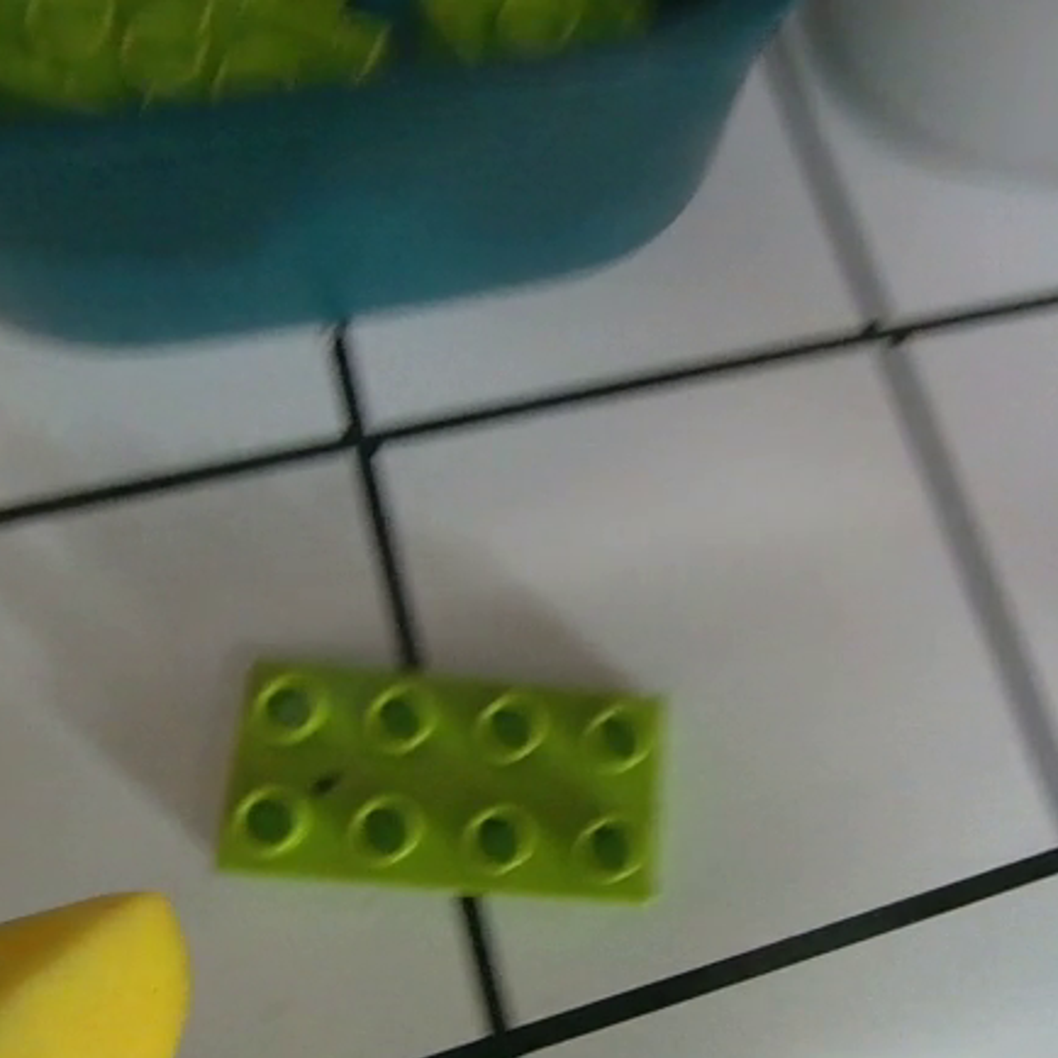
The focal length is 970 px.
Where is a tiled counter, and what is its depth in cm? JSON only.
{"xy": [844, 610], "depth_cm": 16.8}
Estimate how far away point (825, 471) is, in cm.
17.5
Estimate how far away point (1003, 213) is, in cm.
19.7
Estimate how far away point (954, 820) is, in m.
0.160
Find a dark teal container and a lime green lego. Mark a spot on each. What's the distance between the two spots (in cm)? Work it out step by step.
Dark teal container: at (308, 220), depth ≈ 12.8 cm
Lime green lego: at (449, 786), depth ≈ 14.0 cm
Offset in the image plane ≈ 8.0 cm
Depth offset = 14.0 − 12.8 = 1.2 cm
Total distance = √(offset in the image plane² + depth offset²) = √(8.0² + 1.2²) = 8.1 cm
